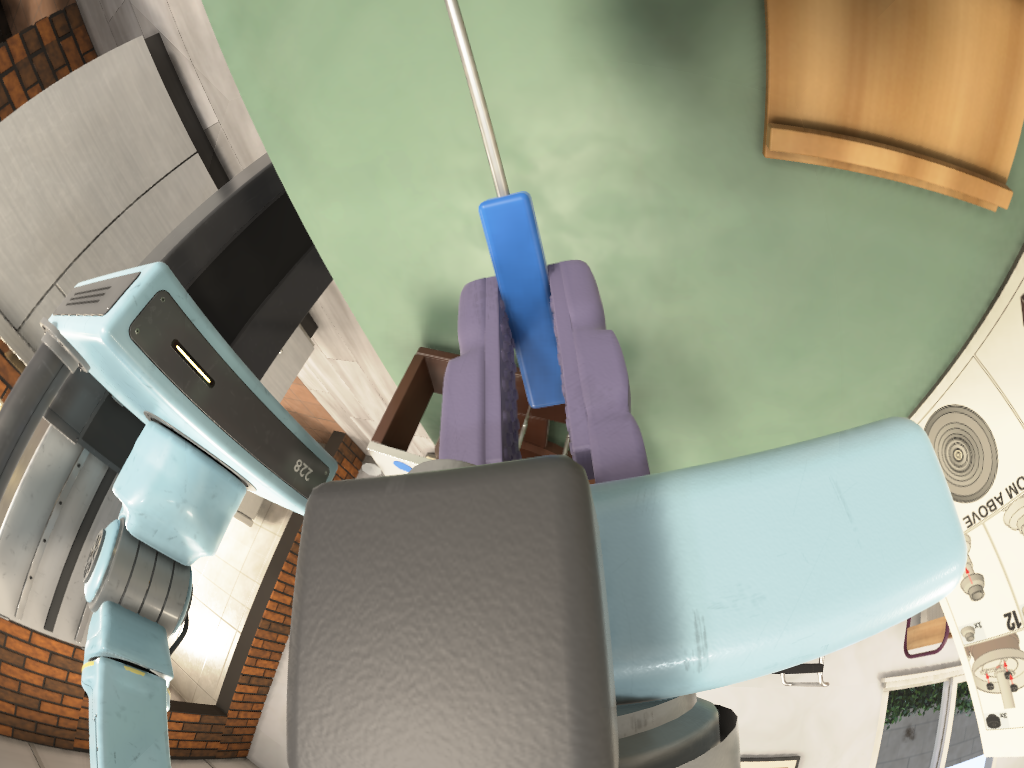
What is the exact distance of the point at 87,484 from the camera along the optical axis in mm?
344

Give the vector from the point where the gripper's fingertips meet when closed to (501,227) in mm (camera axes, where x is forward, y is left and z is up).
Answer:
(-19, 1, 13)

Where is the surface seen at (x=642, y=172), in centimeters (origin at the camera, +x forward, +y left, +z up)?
(15.8, -5.6, 9.1)

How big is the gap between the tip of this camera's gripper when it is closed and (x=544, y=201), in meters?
0.094

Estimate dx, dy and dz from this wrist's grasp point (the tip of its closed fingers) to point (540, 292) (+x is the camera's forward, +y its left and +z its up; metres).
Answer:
(-0.012, -0.008, -0.002)

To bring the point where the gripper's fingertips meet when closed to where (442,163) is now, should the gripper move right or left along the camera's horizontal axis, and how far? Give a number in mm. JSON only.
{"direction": "left", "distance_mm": 32}

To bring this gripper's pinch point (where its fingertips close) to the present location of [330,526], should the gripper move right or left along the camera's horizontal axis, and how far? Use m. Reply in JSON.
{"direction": "left", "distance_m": 0.018}

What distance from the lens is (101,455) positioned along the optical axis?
36.5 centimetres

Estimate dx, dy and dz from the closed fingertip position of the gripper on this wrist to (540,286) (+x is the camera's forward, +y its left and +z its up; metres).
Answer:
(-0.013, -0.008, -0.001)

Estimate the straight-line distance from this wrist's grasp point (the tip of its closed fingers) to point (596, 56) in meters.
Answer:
0.105

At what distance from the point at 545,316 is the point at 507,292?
12mm

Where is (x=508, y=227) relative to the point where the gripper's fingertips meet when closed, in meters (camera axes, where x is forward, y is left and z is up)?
(-0.019, 0.000, 0.013)

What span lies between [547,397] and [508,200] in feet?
0.181

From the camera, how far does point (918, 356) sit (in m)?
0.169

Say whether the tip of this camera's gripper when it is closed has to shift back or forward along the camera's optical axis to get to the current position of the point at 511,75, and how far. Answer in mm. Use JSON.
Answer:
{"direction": "forward", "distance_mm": 22}

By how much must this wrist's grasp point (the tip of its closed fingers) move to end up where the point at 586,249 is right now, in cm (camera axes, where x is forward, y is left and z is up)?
(8.5, -3.9, 4.2)

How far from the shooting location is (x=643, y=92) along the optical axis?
13.0cm

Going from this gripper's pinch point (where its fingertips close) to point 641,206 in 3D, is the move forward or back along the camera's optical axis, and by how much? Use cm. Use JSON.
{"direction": "forward", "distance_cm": 5.6}

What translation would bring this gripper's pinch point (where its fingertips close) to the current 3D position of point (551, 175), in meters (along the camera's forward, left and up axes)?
(0.057, -0.019, 0.069)
